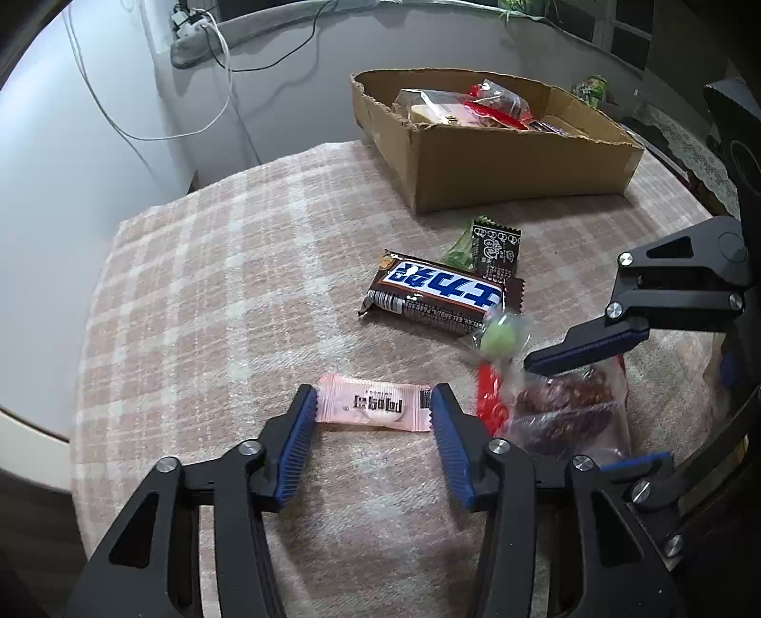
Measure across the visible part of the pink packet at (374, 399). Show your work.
True size ~ 1.9 cm
Edge pixels: (372, 425), (376, 381)
Apparent size = sqrt((376 - 372)**2 + (425 - 381)**2) = 44 px
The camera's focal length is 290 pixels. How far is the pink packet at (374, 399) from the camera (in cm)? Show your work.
Depth = focal length * true size / apparent size = 290 * 1.9 / 44 = 12.5 cm
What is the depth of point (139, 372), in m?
0.133
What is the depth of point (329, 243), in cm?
17.4
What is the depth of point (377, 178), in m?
0.208
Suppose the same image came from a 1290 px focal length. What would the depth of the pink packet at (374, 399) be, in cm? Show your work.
Depth = focal length * true size / apparent size = 1290 * 1.9 / 44 = 55.7 cm
